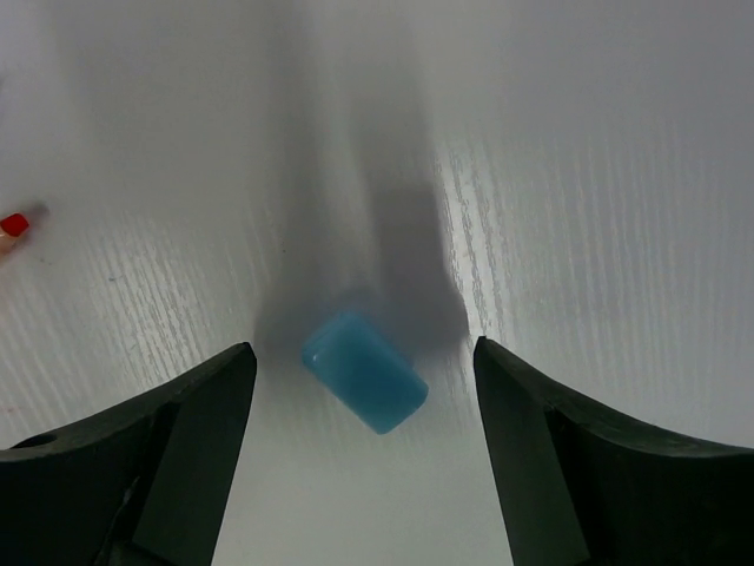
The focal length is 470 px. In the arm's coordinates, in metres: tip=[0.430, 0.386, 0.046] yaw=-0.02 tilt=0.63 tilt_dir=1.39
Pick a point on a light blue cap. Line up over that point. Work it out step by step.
Light blue cap: pixel (363, 369)
Spot straight below the gripper: (362, 346)
Offset right in the picture ~ -0.001 m
Offset up in the picture ~ -0.007 m
Picture right, in the arm's axes = (cos(yaw), sin(yaw)) = (cos(-0.02), sin(-0.02)) = (1.000, -0.020)
Picture up, in the arm's axes = (-sin(yaw), cos(yaw)) = (0.020, 1.000)
Move = offset right * picture right + offset up * picture up = -0.001 * (1.000, -0.020) + (-0.007) * (0.020, 1.000) = (-0.001, -0.007) m
Goal = tip + move = (0.430, 0.386) + (-0.001, -0.007) = (0.429, 0.379) m
Length of the move = sqrt((-0.001)**2 + (-0.007)**2) = 0.007 m
Lined up before moving (within 0.02 m)? 0.007 < 0.02, so yes
